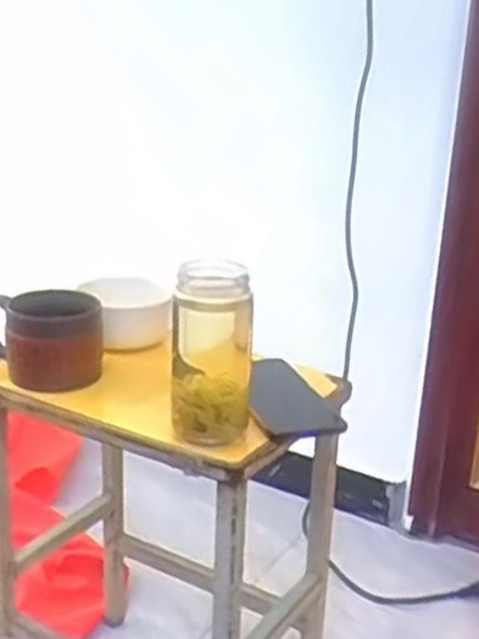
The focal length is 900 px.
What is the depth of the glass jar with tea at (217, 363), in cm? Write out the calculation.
Edge pixels: (212, 258), (212, 445)
Actual span ~ 15.8 cm
Apparent span = 445 - 258 = 187 px
Depth = focal length * actual span / apparent span = 900 * 15.8 / 187 = 76.0 cm
